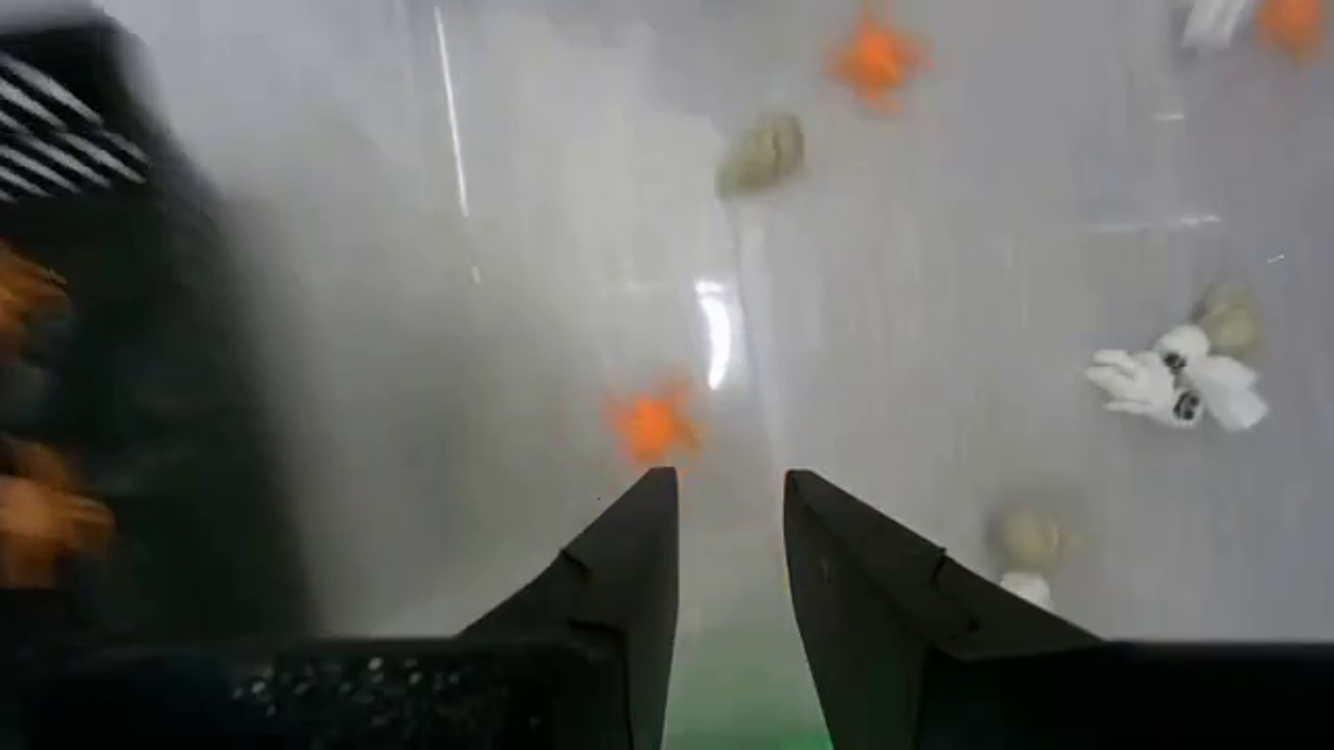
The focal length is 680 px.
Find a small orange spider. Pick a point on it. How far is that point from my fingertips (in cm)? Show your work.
Where the fingertips would meet: at (735, 499), depth ≈ 11.0 cm
Small orange spider: at (882, 55), depth ≈ 19.4 cm
Forward = object depth - fingertip depth = 19.4 - 11.0 = 8.4 cm
Right of the fingertips ≈ 5.0 cm
Down from the fingertips ≈ -11.3 cm
Distance = √(forward² + right² + down²) = √(8.4² + 5.0² + (-11.3)²) = 14.9 cm
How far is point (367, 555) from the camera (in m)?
0.173
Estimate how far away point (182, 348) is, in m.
0.164
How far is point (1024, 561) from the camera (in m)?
0.196
